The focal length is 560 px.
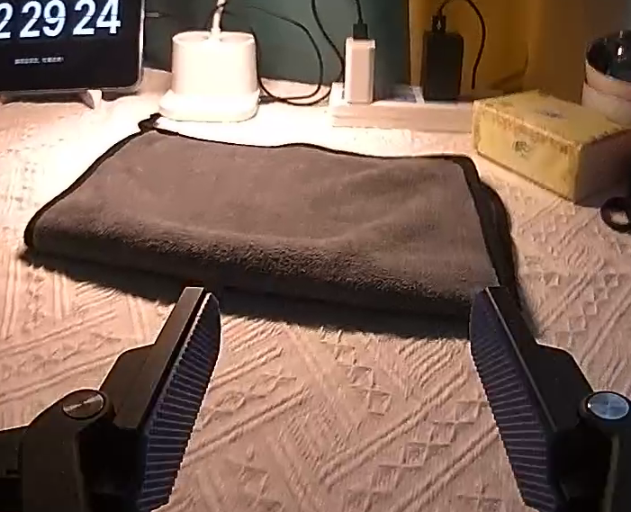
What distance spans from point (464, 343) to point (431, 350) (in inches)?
0.74

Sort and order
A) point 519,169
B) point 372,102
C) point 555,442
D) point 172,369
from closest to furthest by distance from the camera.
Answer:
1. point 555,442
2. point 172,369
3. point 519,169
4. point 372,102

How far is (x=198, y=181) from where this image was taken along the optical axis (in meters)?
0.40

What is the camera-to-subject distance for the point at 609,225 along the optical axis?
1.208 feet

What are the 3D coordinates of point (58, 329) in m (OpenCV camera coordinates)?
(-0.137, 0.044, 0.275)

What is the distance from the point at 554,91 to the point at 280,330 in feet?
1.44

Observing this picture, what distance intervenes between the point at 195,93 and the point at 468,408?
1.478 ft

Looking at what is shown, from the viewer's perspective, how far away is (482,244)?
1.098ft

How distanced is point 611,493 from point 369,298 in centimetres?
23.2

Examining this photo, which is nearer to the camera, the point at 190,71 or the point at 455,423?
the point at 455,423

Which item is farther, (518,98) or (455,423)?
(518,98)

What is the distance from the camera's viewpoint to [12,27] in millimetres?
537

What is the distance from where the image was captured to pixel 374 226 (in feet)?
1.13

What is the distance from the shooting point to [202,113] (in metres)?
0.54

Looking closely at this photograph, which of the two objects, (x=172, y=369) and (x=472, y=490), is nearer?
(x=172, y=369)

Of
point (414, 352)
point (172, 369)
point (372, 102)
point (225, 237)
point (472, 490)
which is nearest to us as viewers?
point (172, 369)

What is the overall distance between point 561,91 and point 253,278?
433 millimetres

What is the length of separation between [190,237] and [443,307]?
145 mm

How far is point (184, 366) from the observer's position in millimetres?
99

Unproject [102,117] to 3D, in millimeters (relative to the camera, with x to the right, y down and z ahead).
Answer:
(-224, -137, 536)

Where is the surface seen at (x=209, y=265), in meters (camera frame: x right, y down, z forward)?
(-0.058, 0.006, 0.304)

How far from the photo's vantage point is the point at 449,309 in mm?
288

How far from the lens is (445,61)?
511mm
